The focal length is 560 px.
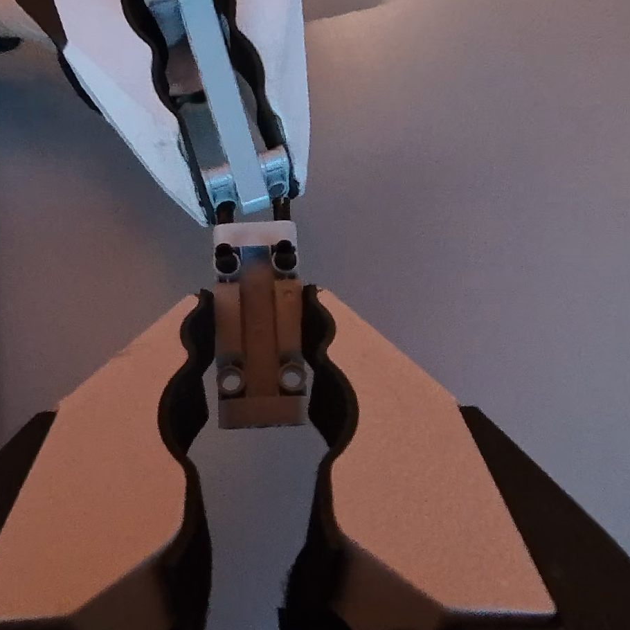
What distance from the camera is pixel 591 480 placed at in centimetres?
20.4

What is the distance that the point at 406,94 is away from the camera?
290 millimetres

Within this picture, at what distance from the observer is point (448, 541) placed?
7.2 centimetres

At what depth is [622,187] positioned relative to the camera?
0.263 m

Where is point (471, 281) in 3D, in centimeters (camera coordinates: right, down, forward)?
(6.4, -1.3, 24.1)

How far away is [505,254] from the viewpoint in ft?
0.812

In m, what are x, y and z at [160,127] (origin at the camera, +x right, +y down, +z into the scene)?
(-0.044, -0.051, 0.155)

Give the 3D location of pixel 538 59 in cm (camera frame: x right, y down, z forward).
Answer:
(11.1, -12.7, 30.0)

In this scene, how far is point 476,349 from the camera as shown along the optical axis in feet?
0.745

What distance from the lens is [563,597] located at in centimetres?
6.6

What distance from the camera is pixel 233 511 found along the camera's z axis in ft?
0.648

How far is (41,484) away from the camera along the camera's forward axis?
0.248 ft
